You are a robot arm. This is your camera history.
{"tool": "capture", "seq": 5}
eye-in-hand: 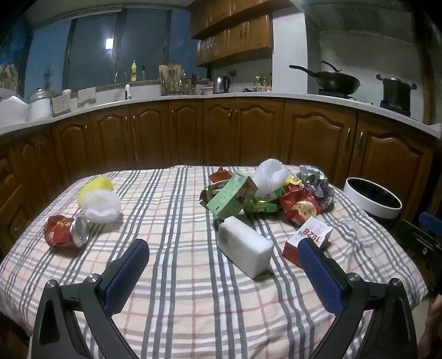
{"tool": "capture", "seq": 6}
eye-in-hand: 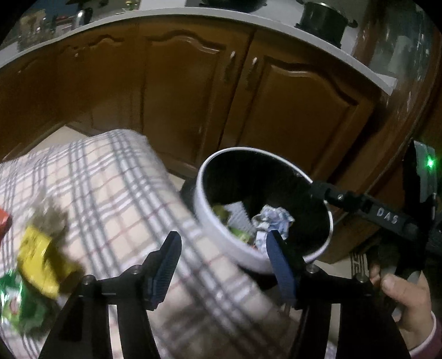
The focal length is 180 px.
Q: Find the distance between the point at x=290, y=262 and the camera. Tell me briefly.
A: Around 8 cm.
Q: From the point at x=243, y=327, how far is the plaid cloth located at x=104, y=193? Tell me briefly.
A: ~21 cm
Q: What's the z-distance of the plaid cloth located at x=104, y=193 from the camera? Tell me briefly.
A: Maybe 19 cm.
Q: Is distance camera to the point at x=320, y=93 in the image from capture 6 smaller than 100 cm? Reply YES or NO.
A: YES
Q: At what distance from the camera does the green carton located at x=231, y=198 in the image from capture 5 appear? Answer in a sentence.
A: It's roughly 32 cm from the lens.
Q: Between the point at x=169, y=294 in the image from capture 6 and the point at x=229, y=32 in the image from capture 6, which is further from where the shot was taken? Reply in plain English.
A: Looks like the point at x=229, y=32 in the image from capture 6.
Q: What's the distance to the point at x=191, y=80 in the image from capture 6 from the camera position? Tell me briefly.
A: Somewhere near 56 cm.
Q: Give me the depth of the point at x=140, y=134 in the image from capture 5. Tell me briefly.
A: Roughly 140 cm from the viewpoint.
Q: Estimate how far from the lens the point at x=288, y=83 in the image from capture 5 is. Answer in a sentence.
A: It's 122 cm away.
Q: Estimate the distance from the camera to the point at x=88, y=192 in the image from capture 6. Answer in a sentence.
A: I'd estimate 18 cm.
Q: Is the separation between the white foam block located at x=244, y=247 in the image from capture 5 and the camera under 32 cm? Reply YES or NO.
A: YES
